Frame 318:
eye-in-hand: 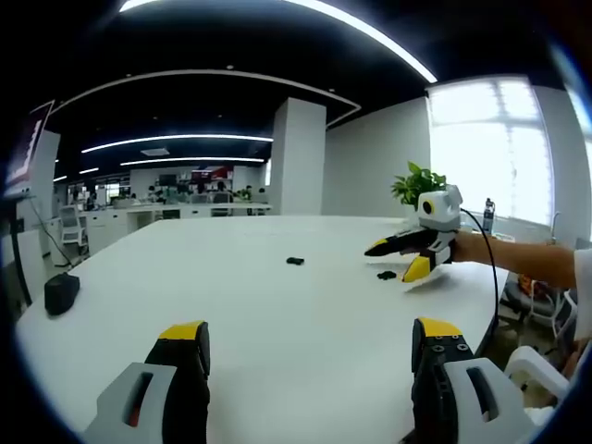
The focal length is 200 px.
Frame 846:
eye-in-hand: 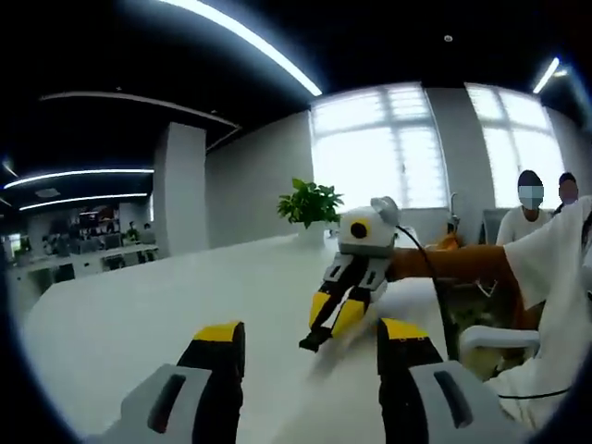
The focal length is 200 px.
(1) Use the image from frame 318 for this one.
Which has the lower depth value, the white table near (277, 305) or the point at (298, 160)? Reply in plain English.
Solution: Going with the white table near (277, 305).
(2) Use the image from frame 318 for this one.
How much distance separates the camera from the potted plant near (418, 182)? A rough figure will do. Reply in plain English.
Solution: Maybe 3 feet.
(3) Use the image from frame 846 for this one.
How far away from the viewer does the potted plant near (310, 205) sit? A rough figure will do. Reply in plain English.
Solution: Close to 3 feet.
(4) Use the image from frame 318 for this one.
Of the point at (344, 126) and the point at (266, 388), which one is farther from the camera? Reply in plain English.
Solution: the point at (344, 126)
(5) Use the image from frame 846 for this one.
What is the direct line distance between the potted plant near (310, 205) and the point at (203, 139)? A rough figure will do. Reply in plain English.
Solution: About 9 feet.
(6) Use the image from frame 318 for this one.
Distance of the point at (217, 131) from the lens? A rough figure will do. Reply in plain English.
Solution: I'd say 13 feet.
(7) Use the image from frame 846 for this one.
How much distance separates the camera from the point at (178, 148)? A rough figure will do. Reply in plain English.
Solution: The camera is 8 feet from the point at (178, 148).
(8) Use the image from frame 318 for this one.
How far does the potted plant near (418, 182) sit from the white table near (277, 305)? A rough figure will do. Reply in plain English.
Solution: About 3 feet apart.
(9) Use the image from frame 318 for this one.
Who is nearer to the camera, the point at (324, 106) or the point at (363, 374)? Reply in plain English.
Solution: That's the point at (363, 374).
